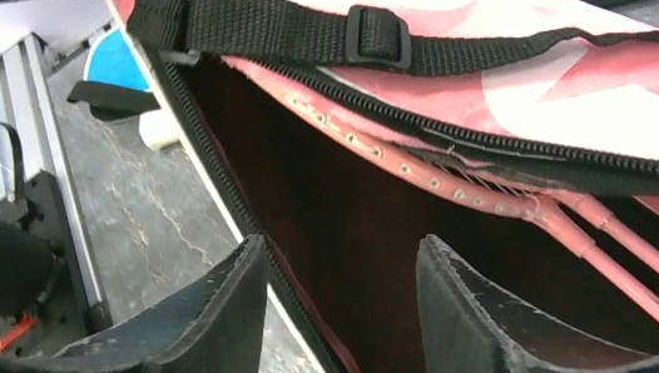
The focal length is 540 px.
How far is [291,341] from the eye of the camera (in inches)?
12.96

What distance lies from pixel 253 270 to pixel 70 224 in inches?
14.95

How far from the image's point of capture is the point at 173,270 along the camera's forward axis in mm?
384

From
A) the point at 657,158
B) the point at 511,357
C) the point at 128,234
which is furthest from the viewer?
the point at 128,234

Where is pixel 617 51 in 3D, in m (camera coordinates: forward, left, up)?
(0.150, -0.082, 0.038)

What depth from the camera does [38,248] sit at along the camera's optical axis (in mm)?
396

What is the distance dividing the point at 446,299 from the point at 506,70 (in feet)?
0.269

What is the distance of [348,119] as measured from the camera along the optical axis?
0.161 metres

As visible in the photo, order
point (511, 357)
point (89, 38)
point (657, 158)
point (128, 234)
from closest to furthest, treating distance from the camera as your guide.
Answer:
point (511, 357) < point (657, 158) < point (128, 234) < point (89, 38)

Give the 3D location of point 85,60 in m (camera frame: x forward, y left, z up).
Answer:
(0.543, 0.241, 0.125)

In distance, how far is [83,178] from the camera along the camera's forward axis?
0.463 metres

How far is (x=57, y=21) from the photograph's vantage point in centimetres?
59.8

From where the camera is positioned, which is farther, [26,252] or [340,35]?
[26,252]

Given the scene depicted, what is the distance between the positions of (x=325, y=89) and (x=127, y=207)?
315 mm

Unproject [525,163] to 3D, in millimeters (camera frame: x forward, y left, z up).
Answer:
(142, -52, 6)

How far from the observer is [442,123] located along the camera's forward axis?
0.485 ft

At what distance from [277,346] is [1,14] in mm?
480

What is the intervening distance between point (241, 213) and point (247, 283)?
76 millimetres

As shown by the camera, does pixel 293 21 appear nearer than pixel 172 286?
Yes

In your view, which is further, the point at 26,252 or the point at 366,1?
the point at 26,252

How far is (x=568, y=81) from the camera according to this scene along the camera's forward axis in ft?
0.484

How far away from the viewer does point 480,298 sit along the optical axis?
0.315 feet

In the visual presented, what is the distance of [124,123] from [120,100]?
3.3 centimetres
